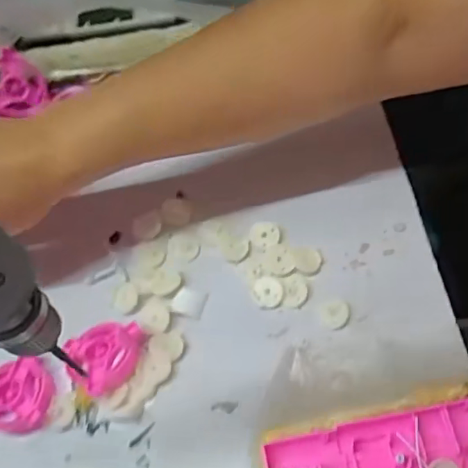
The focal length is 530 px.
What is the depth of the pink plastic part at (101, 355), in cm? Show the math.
Endpoints: (79, 381), (146, 342)
Actual span ≈ 5.3 cm
Span in pixels = √((146 − 79)² + (381 − 342)²) = 78 px
Depth = focal length × actual span ÷ span in pixels = 530 × 5.3 ÷ 78 = 36.0 cm
